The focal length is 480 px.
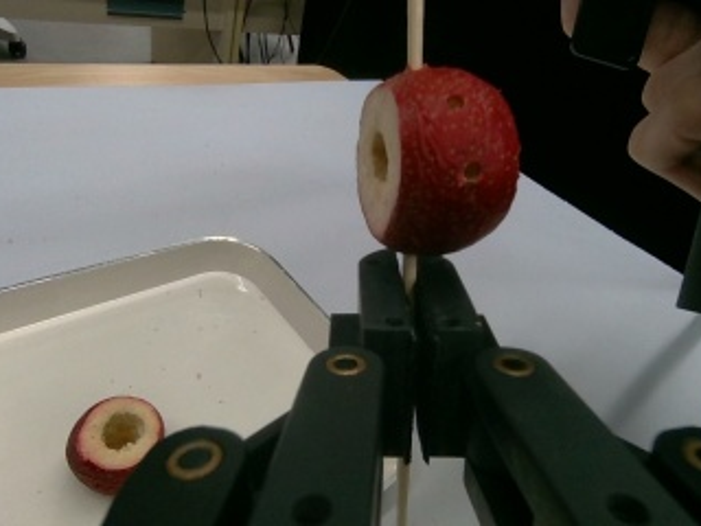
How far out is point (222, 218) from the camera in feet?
0.974

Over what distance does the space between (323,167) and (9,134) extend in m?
0.211

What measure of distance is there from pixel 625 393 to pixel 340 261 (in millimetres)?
182

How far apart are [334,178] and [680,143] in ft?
0.918

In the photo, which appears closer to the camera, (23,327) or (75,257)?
(23,327)

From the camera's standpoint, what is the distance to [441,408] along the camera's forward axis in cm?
7.6

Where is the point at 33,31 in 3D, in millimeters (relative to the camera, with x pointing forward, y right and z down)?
(1643, -1098, -803)

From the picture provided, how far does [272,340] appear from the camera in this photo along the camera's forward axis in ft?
0.751

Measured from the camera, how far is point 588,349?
29.2 centimetres

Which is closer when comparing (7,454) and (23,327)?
(7,454)

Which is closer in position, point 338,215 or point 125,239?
point 125,239

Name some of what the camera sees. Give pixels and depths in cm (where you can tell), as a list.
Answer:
- tan wooden skewer [415,31]
- cream tray [20,329]: 19.8 cm

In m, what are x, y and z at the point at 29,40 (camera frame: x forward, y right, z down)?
(1.658, -1.124, -0.780)

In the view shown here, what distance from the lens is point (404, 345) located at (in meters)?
0.078

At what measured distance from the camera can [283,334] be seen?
0.234 meters

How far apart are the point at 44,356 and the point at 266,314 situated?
0.096 m

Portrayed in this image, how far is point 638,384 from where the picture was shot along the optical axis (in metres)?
0.278

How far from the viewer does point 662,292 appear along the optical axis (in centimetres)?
37.0
